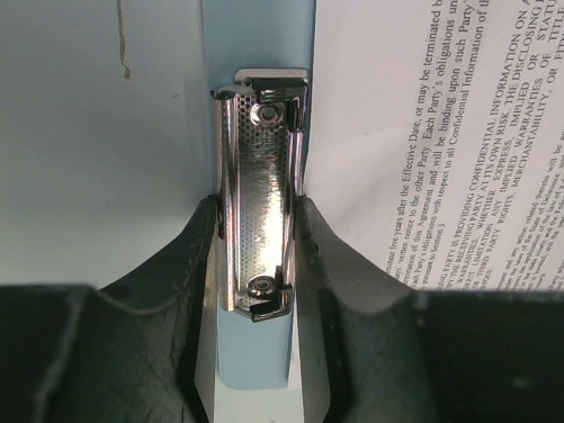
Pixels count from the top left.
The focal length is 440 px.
> please estimate depth for the silver clip
Measure in cm. Tell me briefly.
About 12.8 cm.
> is the silver clip thinner than 6 cm across
Reply YES or NO.
YES
